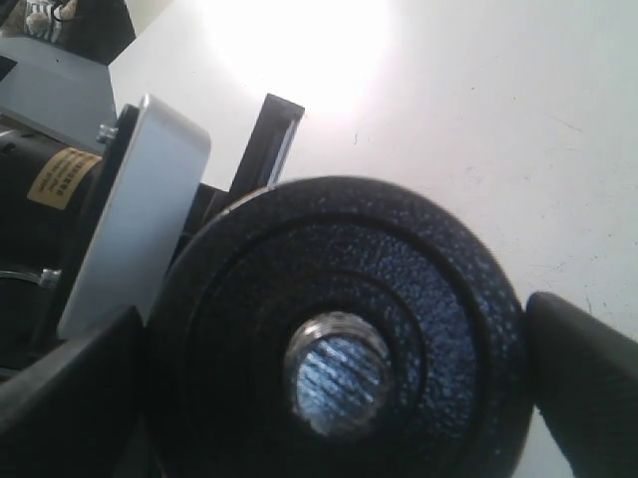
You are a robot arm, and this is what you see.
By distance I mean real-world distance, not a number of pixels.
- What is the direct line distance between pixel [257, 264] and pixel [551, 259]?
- Approx. 31.5 cm
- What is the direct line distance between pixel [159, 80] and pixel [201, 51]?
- Approx. 8.9 cm
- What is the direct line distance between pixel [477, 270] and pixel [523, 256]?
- Approx. 29.7 cm
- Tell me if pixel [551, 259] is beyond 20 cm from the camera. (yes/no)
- Yes
